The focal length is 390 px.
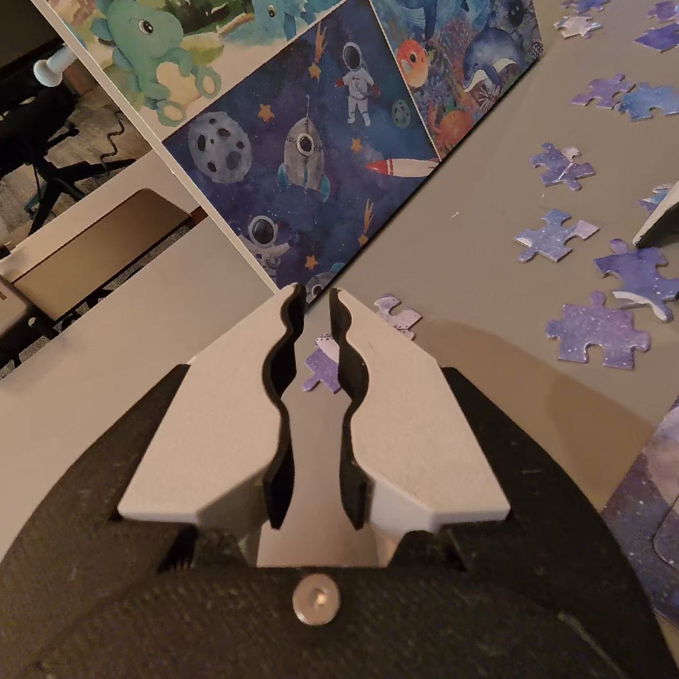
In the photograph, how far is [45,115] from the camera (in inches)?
59.04

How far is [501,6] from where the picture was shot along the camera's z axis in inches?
11.01

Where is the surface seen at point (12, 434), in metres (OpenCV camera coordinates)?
(-0.204, 0.058, 0.237)

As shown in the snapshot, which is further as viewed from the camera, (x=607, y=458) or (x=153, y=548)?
(x=607, y=458)

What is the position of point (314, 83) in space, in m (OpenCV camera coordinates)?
(-0.014, -0.138, 0.207)

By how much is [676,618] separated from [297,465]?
136mm

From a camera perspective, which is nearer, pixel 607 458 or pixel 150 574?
pixel 150 574

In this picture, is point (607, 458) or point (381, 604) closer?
point (381, 604)

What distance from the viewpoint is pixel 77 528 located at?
6.1cm

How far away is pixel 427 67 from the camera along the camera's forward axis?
251mm

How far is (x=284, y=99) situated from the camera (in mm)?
199

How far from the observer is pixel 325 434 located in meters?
0.187

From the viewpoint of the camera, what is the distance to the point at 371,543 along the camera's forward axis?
0.157 meters

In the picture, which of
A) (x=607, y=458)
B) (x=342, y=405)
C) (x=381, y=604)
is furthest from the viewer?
(x=342, y=405)

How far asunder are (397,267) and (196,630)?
0.209 m

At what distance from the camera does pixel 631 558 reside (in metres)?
0.135

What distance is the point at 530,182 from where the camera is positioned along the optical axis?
9.63 inches

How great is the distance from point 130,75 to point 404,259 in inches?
6.33

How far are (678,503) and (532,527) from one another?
0.116 metres

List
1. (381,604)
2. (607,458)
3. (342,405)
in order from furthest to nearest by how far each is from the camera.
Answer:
(342,405)
(607,458)
(381,604)

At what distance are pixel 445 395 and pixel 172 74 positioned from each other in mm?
179

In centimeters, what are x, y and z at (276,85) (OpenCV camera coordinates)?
(-3.2, -12.9, 19.5)

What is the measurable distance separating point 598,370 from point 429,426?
12.9cm
